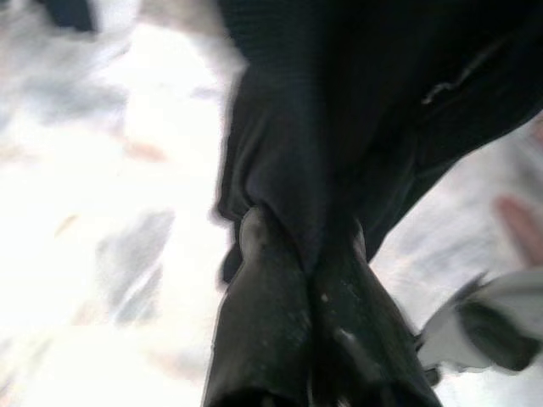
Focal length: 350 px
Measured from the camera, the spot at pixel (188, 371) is 0.63 m away.
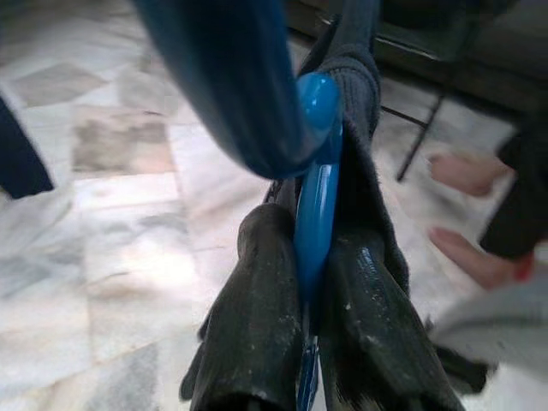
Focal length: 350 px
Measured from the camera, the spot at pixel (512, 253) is 0.77 m away.
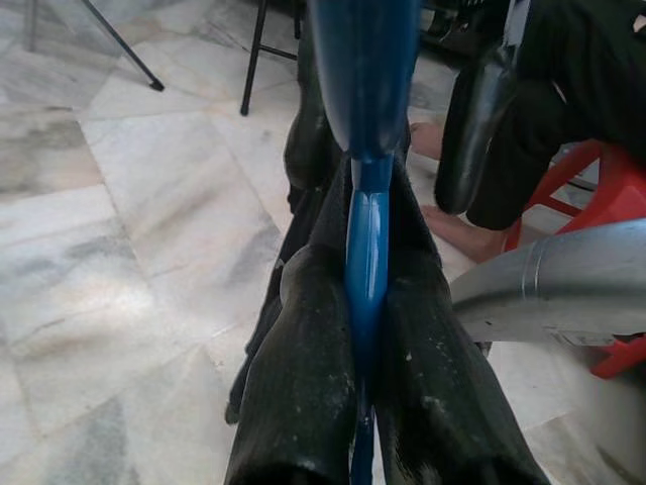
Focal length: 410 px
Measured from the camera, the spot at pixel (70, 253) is 0.87 m away.
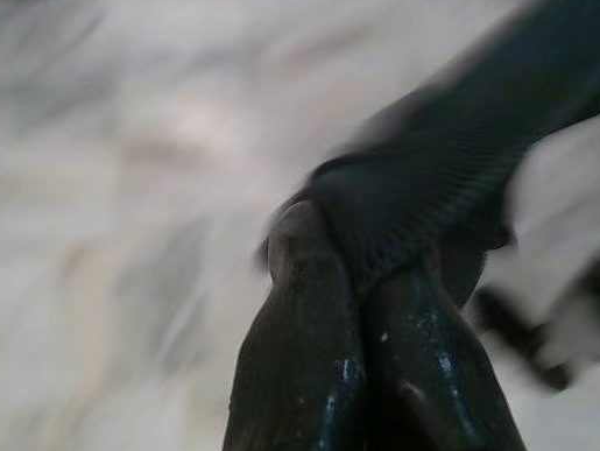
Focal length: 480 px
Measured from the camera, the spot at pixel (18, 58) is 0.90 m away.
